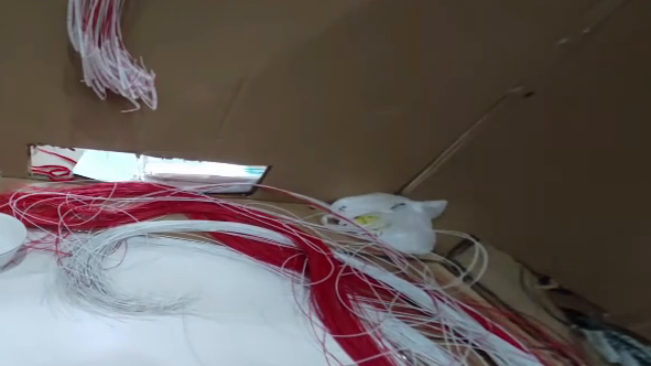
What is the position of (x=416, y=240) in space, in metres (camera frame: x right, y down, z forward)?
(0.122, 0.113, 0.682)

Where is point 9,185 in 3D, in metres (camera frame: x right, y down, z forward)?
(-0.444, -0.038, 0.456)

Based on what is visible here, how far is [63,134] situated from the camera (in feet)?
1.596

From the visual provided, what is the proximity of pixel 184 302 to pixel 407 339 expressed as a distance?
9.39 inches

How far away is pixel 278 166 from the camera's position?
68.9 cm

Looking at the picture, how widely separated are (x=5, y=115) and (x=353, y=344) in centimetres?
59.8

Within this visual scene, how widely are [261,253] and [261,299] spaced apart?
10.9cm

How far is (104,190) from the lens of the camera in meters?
0.533

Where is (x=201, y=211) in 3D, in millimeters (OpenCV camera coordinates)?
(-155, 41, 592)

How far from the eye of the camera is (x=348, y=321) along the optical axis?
469mm

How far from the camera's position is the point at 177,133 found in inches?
22.66

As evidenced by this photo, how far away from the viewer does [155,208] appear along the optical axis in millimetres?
548

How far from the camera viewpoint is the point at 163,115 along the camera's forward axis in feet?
1.817

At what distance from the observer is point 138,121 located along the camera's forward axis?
21.00 inches

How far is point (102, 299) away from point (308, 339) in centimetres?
22.9

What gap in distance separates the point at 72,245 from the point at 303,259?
314 millimetres

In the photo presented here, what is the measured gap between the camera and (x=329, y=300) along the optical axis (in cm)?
48.7
